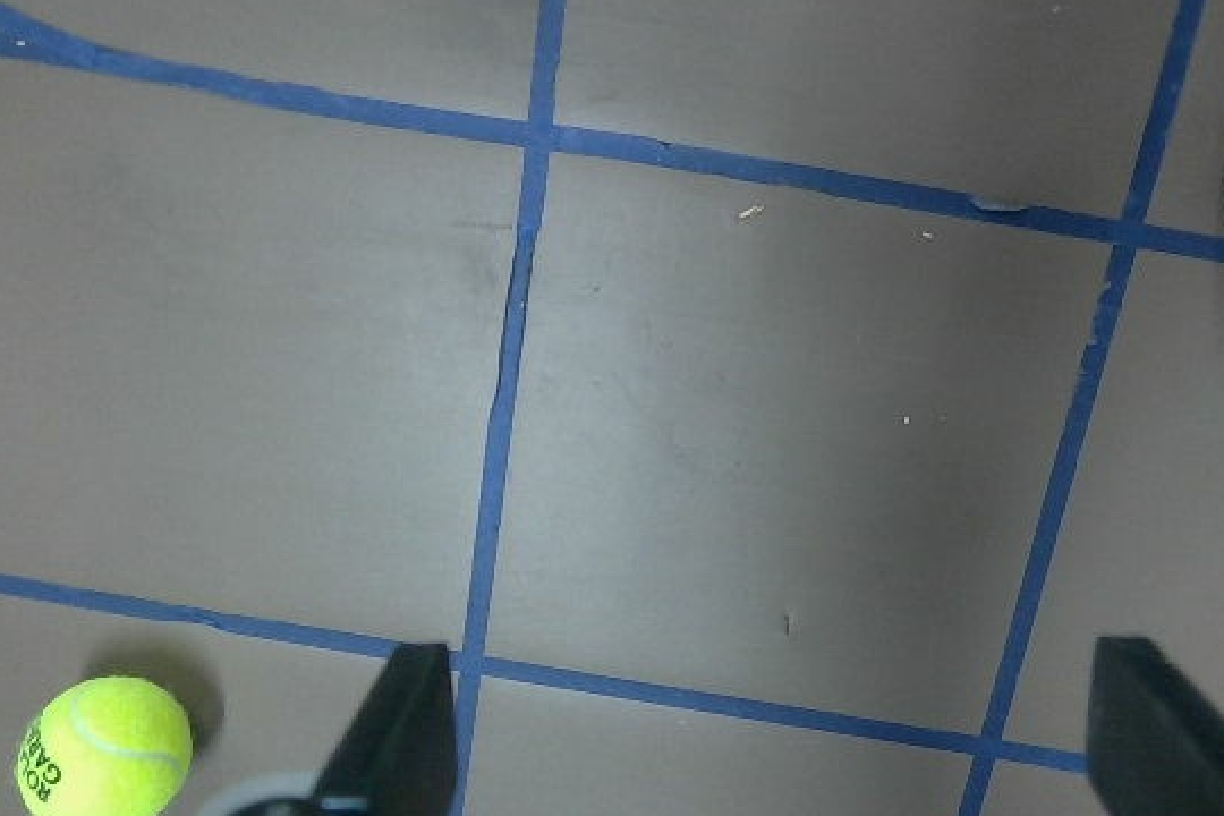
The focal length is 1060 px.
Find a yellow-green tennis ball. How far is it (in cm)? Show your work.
Pixel: (103, 758)
Endpoints: (51, 703), (159, 812)
Apparent span = sqrt((159 - 51)**2 + (812 - 703)**2) = 153 px
True span ~ 6.5 cm
Depth = focal length * true span / apparent span = 1060 * 6.5 / 153 = 45.0 cm
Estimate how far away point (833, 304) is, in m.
0.436
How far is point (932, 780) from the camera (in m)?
0.494
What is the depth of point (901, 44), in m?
0.409
